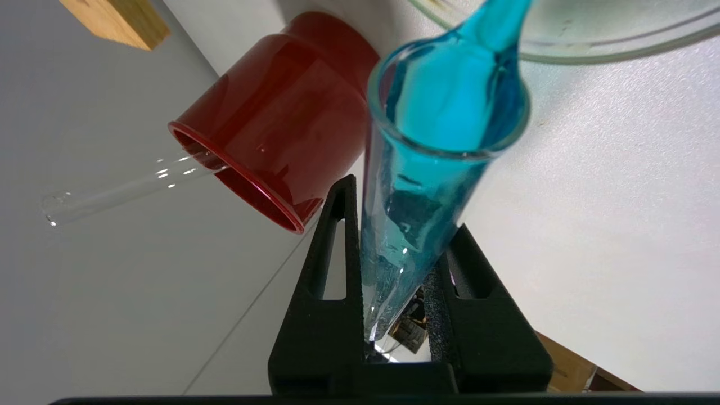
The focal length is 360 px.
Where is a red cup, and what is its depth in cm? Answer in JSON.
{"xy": [278, 117], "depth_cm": 15.7}
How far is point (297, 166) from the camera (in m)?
0.160
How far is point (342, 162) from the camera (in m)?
0.181
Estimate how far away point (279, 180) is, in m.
0.154
